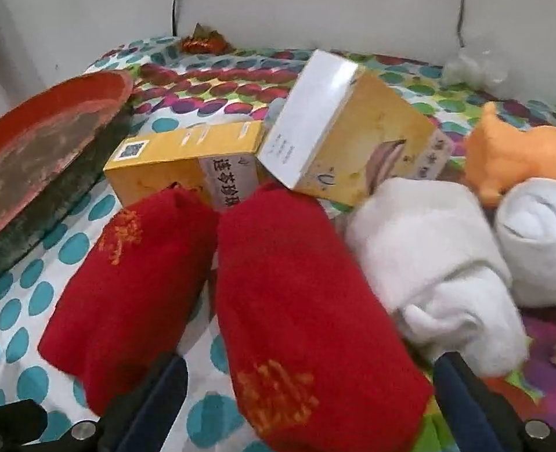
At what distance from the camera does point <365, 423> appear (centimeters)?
Approx. 8.4cm
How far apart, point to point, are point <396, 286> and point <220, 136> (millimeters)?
Approx. 109mm
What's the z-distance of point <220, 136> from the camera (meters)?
Approx. 0.171m
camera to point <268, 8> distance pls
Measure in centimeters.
Approx. 36.0cm
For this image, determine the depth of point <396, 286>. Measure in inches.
Approx. 4.6in
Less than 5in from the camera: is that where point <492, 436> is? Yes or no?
Yes
